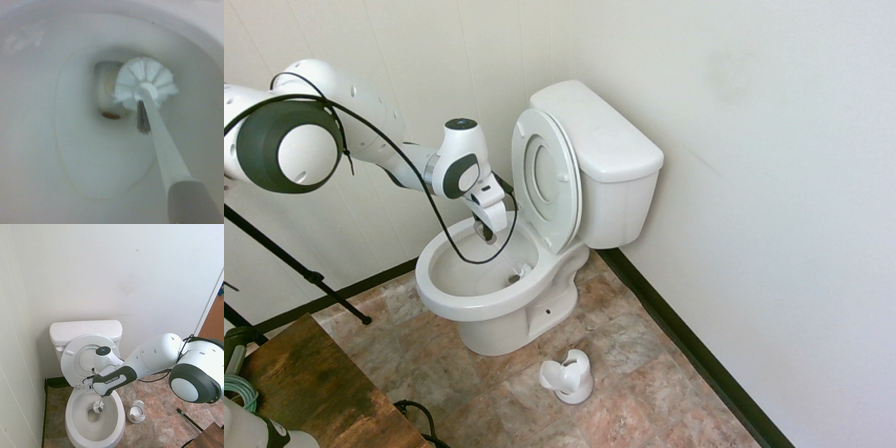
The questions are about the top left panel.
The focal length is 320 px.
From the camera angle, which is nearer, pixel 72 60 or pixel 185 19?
pixel 185 19

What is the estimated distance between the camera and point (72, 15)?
33.1 cm

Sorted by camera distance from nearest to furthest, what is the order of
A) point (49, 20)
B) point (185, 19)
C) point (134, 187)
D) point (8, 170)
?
point (185, 19) → point (49, 20) → point (8, 170) → point (134, 187)

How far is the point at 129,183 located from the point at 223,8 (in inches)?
11.01

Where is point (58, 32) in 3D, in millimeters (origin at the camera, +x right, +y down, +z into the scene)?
(-60, -91, 365)

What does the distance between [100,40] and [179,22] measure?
0.443 feet

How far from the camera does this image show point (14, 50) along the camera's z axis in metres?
0.351

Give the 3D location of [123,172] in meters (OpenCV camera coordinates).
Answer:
(0.017, 0.089, 0.470)

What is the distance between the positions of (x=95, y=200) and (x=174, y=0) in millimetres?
292

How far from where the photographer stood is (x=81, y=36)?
38.5cm

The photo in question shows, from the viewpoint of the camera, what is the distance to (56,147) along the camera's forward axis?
1.504 feet

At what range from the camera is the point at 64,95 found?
1.530ft

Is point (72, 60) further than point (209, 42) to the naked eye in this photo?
Yes

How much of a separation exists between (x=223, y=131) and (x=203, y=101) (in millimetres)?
47

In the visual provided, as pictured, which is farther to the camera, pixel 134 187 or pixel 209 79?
pixel 134 187

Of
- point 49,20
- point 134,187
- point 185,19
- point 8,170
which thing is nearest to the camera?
point 185,19

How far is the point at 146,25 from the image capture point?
0.328 meters

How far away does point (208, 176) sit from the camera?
0.359m

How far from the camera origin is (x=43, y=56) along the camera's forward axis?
1.308 feet

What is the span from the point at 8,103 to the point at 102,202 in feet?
0.617

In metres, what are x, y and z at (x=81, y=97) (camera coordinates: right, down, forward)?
(-0.047, -0.023, 0.486)

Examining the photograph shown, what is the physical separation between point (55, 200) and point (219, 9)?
1.017 ft

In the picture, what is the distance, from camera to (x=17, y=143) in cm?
40.8
